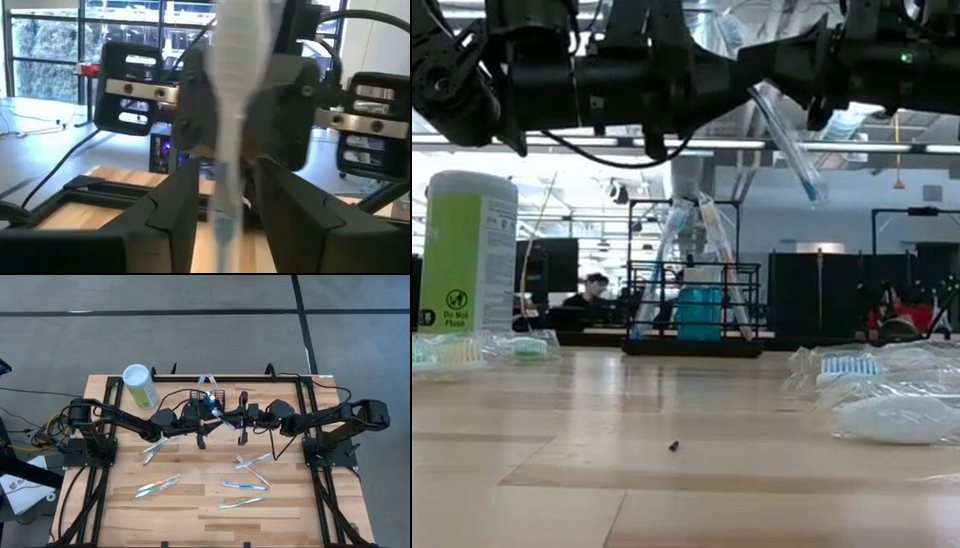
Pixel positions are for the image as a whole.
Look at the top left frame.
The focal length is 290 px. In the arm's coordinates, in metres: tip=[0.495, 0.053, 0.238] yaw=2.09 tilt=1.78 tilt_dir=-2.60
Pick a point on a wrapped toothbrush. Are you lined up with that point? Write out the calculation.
Wrapped toothbrush: pixel (239, 62)
Going straight down, the gripper lands at: (229, 173)
Offset right in the picture ~ -0.002 m
Offset up in the picture ~ -0.012 m, after correcting for the viewing angle (in raw pixels, the point is above the landing spot)
Picture right, in the arm's axes = (cos(yaw), sin(yaw)) = (cos(2.09), sin(2.09)) = (-0.496, 0.868)
Picture up, in the arm's axes = (-sin(yaw), cos(yaw)) = (-0.868, -0.496)
Move = offset right * picture right + offset up * picture up = -0.002 * (-0.496, 0.868) + (-0.012) * (-0.868, -0.496) = (0.011, 0.004) m
Goal = tip + move = (0.495, 0.053) + (0.011, 0.004) = (0.506, 0.057) m
Length of the move = sqrt(0.011**2 + 0.004**2) = 0.012 m
Lined up (within 0.02 m)? 0.012 < 0.02, so yes
